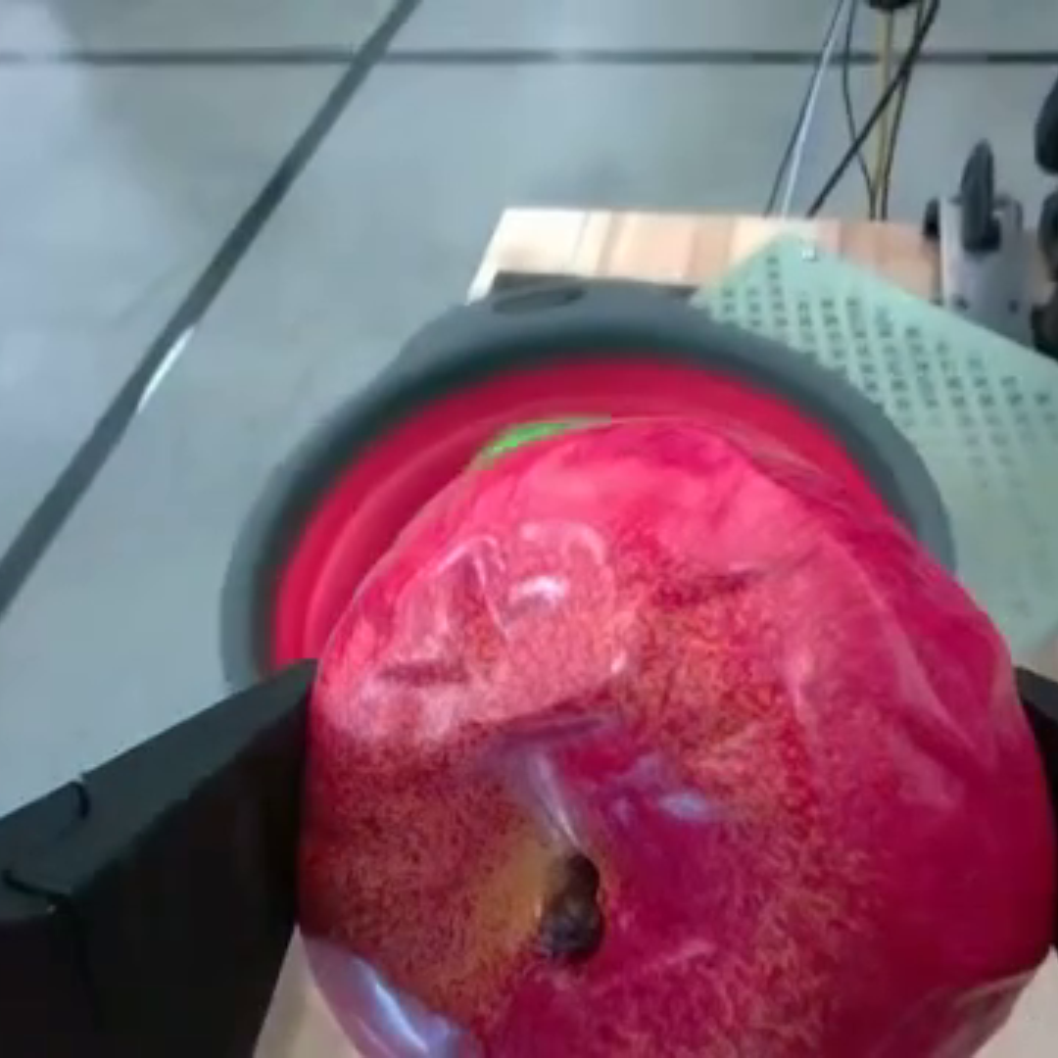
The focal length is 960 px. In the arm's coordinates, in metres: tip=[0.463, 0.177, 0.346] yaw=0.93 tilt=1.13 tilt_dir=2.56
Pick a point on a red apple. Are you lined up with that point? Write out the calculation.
Red apple: at (671, 747)
Where the gripper would land, going straight down: (660, 703)
Offset right in the image ≈ 0.001 m
Offset up in the image ≈ -0.022 m
Image right, in the arm's axes = (cos(yaw), sin(yaw)) = (cos(0.93), sin(0.93)) = (0.598, 0.802)
Image up, in the arm's axes = (-sin(yaw), cos(yaw)) = (-0.802, 0.598)
Move = offset right × image right + offset up × image up = 0.001 × (0.598, 0.802) + (-0.022) × (-0.802, 0.598) = (0.018, -0.012) m
Target = tip + move = (0.463, 0.177) + (0.018, -0.012) = (0.481, 0.165) m
Length of the move = √(0.018² + (-0.012)²) = 0.022 m
Lined up (within 0.02 m)? 0.022 ≥ 0.02, so no
